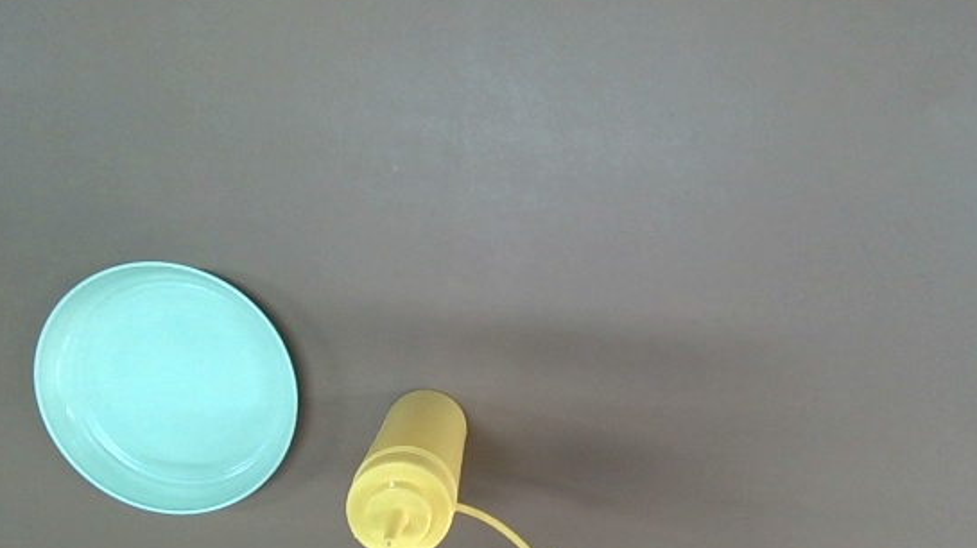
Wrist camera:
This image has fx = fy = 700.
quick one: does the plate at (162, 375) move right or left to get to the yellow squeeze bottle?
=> Right.
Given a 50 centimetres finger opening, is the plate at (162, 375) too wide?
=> No.
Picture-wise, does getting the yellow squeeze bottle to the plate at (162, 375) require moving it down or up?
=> Up.
